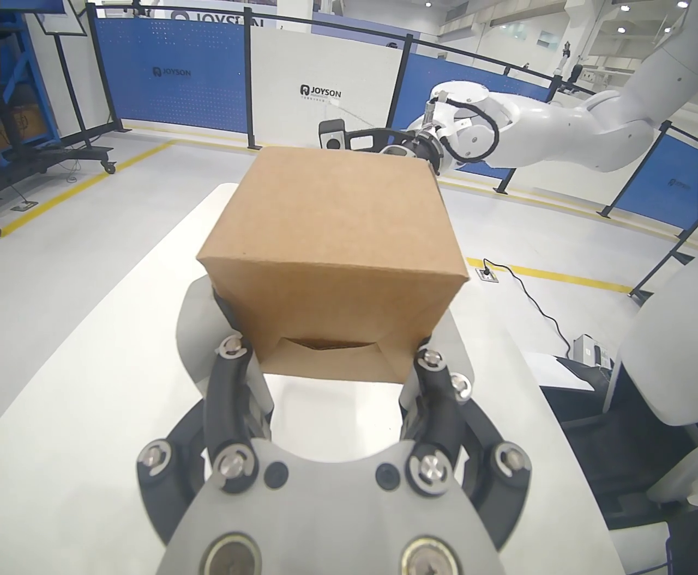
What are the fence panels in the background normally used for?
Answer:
They are used to close off a work area and keep people safely out of it.
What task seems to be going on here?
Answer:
A gripper is holding a brown cardboard box over a white table, seemingly to pick it up or move it.
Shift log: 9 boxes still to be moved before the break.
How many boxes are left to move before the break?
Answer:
9 boxes
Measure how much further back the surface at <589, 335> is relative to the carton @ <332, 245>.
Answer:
It's 130.0 centimetres deeper.
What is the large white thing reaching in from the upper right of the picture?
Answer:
A robot arm
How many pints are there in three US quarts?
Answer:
6 pints
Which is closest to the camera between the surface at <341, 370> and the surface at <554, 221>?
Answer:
The surface at <341, 370> is in front.
